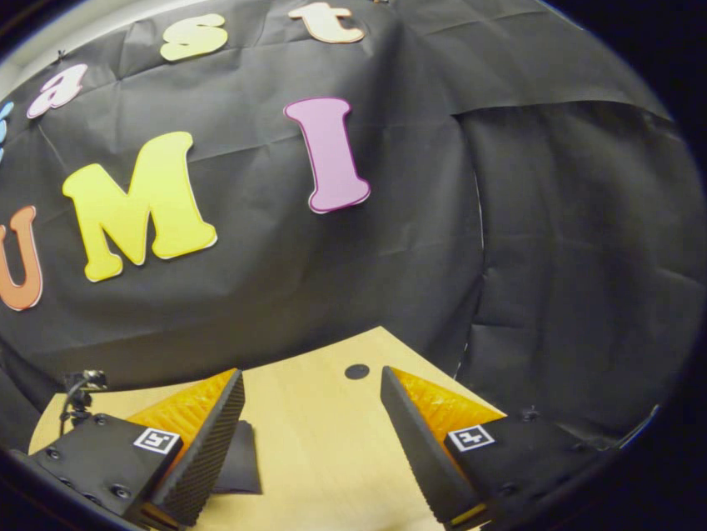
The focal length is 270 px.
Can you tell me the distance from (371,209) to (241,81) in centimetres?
52.7

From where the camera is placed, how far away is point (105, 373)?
423 mm

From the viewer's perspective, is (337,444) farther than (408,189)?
No

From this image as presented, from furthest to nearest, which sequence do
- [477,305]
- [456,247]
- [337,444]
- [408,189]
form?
[477,305] > [456,247] > [408,189] > [337,444]

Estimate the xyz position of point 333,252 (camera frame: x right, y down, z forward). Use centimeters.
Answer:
(-4.7, -3.4, 63.3)

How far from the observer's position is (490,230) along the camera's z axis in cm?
82.2

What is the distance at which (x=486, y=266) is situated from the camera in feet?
2.809

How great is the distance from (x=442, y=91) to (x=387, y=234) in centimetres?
63.6

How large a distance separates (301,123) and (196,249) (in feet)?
1.333

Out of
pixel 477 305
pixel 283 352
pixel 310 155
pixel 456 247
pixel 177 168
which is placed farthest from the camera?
pixel 477 305

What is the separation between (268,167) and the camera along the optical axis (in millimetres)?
524

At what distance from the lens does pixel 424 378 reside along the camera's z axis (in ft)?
1.607

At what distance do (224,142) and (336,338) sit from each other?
24.57 inches

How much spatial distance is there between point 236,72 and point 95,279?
2.295 feet

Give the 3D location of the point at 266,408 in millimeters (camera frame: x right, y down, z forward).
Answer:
(-163, 332, 446)

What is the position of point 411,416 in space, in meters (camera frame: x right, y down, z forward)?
(0.026, 0.068, 0.089)

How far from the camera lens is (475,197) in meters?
0.811

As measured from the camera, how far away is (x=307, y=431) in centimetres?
38.2

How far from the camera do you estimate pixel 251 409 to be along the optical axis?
44.3 centimetres

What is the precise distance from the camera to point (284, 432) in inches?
15.02

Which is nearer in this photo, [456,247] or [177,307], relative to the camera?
[177,307]

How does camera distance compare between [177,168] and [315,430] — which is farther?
[177,168]

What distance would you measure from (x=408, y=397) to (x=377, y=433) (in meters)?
0.359
